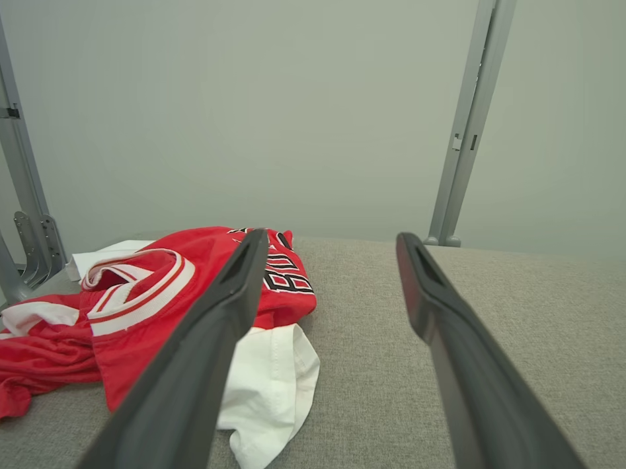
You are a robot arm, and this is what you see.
- Quick sanity check: the spot at (432, 156) more than 31 cm out from the camera? Reply YES or NO.
= YES
- Which has the larger depth value, the spot at (274, 171) or the spot at (589, 431)?
= spot at (274, 171)
- From this vantage point, how far off is the spot at (488, 255) in centimeters? Digits only.
= 44.5
- Camera distance of the spot at (131, 160) in centimeters? Digits only.
= 65.4
- what's the real distance the spot at (274, 171) to the spot at (432, 156)
I need it in centimeters. Digits only.
= 33.6
- how far away is the spot at (256, 196) from the camera in this shot
I need it in centimeters. Digits only.
= 68.5
- In this picture, how far from the camera is the spot at (401, 154) in centimeters? Digits only.
= 67.0
- Between the spot at (401, 154) and the spot at (589, 431), what's the distance in centimeters? Digits only.
= 54.8
